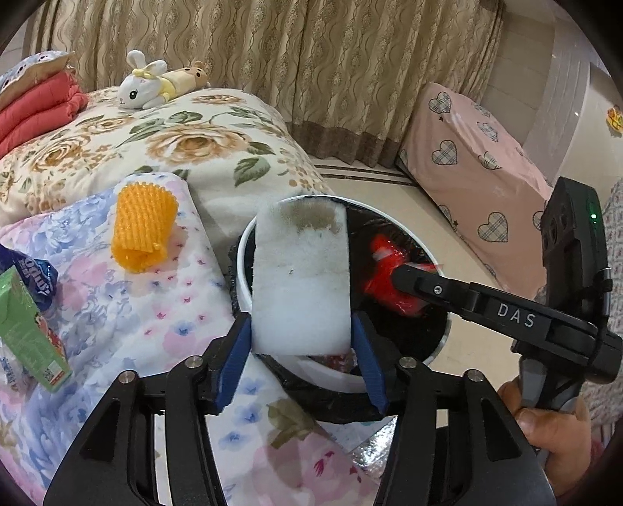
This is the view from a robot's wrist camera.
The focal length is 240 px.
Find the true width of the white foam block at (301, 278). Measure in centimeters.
Approximately 4.6 cm
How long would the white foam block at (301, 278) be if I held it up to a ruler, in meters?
Approximately 0.076 m
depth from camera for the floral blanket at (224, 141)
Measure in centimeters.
Approximately 37.0 cm
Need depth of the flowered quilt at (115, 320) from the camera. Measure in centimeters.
Approximately 15.1 cm
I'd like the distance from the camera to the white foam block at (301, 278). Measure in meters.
Approximately 0.111 m
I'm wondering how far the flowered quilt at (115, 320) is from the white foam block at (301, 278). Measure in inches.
Approximately 6.4 in
